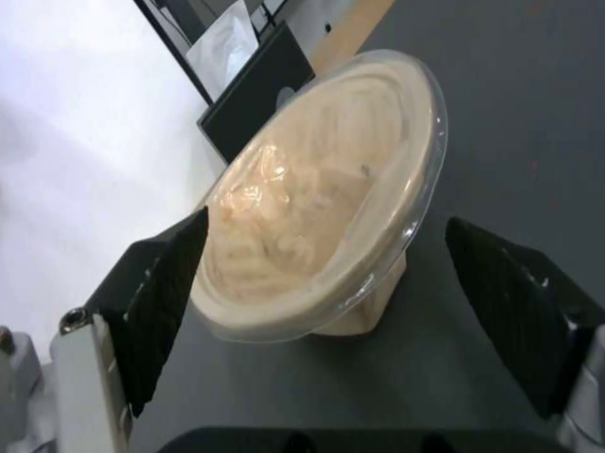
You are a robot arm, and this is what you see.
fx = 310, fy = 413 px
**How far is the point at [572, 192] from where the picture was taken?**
roughly 13.7 centimetres

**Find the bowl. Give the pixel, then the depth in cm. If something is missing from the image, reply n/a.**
[329, 220], 19.6 centimetres

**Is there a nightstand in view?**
nope

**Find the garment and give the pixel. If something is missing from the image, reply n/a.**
n/a

